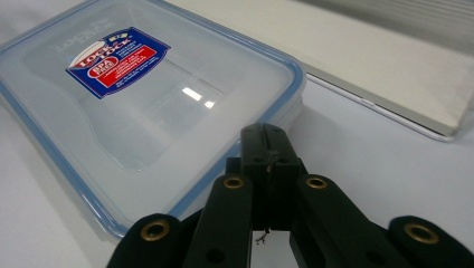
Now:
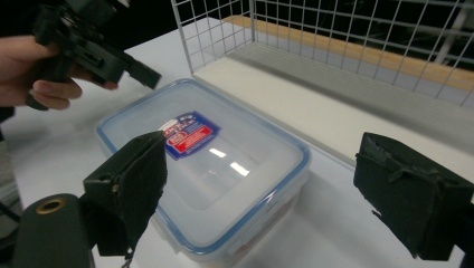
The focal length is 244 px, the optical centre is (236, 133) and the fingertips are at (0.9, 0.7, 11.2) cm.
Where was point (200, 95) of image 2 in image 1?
[141, 5]
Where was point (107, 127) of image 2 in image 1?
[2, 64]
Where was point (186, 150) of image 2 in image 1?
[116, 82]
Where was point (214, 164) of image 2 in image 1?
[158, 99]
